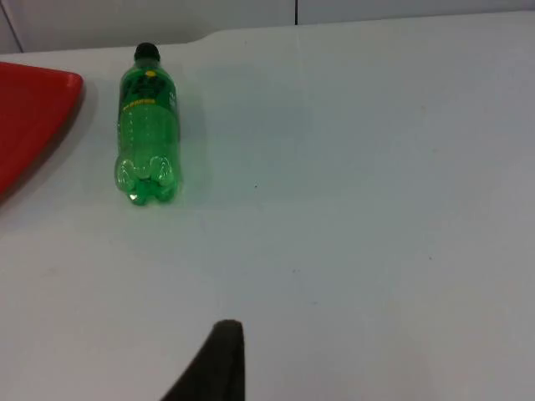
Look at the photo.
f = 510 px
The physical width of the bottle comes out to 6.1 centimeters.
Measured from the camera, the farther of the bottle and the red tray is the red tray.
